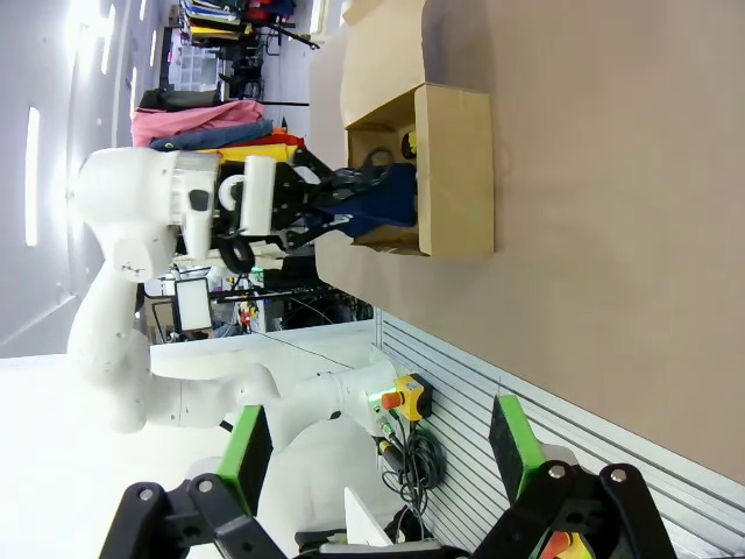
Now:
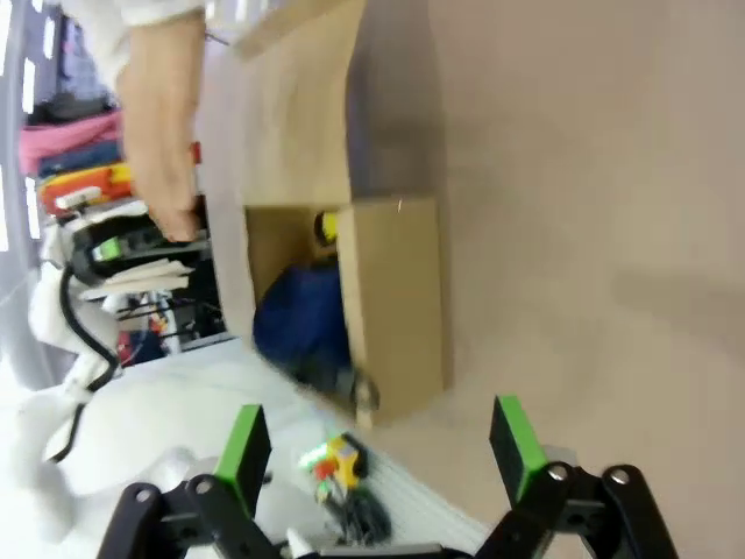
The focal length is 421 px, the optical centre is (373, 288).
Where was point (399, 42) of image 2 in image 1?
[461, 0]
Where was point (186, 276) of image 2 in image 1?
[282, 260]
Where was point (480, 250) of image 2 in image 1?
[515, 121]
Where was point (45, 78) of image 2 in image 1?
[150, 83]
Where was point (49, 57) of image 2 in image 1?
[153, 65]
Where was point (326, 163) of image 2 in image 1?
[409, 64]
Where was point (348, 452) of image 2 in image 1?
[415, 386]
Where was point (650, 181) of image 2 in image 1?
[609, 39]
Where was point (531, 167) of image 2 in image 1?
[542, 54]
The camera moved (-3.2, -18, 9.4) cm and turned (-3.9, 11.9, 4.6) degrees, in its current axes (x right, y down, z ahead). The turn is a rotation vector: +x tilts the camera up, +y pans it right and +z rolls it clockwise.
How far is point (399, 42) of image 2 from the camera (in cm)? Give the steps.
Match in image 1: (461, 0)
Lens distortion: too large to triangulate
Depth by eye ≈ 32.5 cm
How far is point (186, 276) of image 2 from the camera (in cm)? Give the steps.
Match in image 1: (282, 260)
Lens distortion: too large to triangulate
Depth by eye ≈ 188.4 cm
